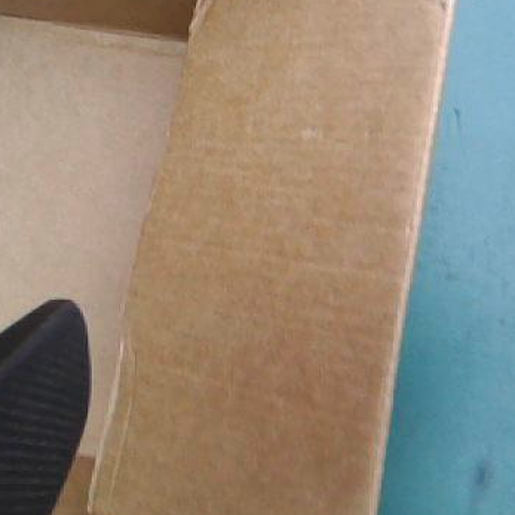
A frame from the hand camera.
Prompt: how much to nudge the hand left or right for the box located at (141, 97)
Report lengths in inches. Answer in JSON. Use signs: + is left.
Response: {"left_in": 3.0}

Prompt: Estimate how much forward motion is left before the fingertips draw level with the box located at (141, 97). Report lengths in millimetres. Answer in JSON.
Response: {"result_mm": 200}

